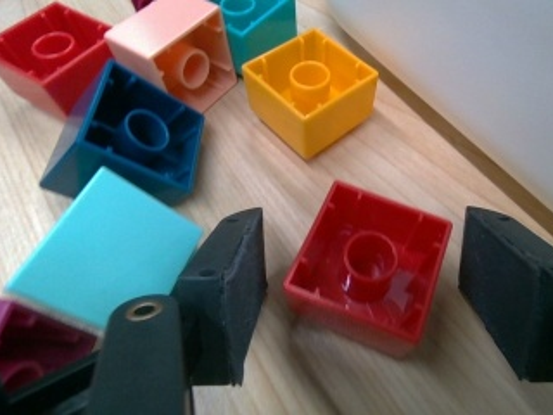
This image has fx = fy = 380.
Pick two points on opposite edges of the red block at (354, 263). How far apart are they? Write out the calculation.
Physical size ≈ 3.2 cm
Edges: (302, 244), (433, 292)
Size in the image = √((433 - 302)² + (292 - 244)²) = 140 px
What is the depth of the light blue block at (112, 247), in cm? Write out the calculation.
Physical size ≈ 3.1 cm
Edges: (69, 319), (146, 194)
Size in the image = √((146 - 69)² + (319 - 194)²) = 147 px
Distance = focal length · physical size / size in the image = 380 · 3.1 / 147 = 8.0 cm
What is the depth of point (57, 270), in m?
0.078
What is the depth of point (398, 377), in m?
0.096
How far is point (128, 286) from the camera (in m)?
0.086
